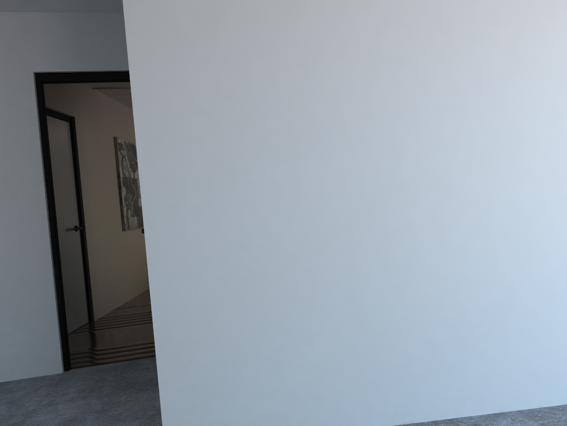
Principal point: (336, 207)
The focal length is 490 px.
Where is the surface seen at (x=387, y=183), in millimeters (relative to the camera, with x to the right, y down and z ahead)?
(231, -110, 2215)

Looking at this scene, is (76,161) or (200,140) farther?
(76,161)

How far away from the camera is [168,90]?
2.13 metres

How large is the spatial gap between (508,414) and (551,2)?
192cm

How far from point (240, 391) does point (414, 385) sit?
790mm

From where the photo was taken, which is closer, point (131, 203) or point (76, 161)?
point (76, 161)

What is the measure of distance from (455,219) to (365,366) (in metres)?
0.79

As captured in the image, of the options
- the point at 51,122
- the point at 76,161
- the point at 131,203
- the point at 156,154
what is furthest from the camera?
the point at 131,203

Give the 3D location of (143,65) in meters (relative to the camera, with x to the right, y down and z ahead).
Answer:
(-0.84, -0.62, 2.12)

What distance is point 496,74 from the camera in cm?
225

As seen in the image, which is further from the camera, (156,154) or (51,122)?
(51,122)

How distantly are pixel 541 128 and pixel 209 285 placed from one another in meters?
1.68

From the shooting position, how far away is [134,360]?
3544 millimetres

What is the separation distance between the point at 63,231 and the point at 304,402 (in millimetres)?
3490

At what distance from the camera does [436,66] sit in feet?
7.30

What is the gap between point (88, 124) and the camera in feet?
17.3

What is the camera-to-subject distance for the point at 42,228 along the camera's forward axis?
3370 millimetres

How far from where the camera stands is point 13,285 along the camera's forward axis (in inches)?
131

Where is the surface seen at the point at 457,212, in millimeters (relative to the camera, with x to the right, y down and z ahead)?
(555, 21, 2244)

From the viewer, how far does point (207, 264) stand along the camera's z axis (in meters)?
2.16

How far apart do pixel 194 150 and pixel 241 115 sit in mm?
257

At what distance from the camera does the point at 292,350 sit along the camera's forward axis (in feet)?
7.20

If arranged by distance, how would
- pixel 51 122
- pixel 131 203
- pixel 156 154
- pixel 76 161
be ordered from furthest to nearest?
1. pixel 131 203
2. pixel 76 161
3. pixel 51 122
4. pixel 156 154
